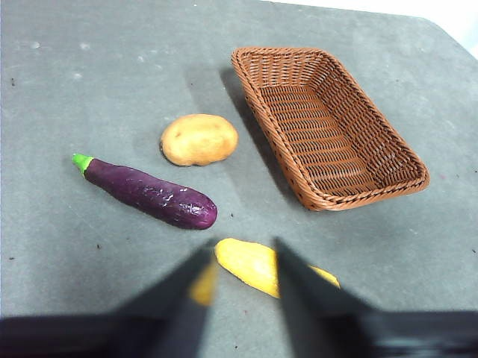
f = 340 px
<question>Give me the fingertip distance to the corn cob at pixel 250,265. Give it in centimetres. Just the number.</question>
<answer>20.3</answer>
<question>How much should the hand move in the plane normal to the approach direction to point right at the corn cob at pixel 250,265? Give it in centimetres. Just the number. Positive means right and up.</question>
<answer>(0.6, -12.1)</answer>
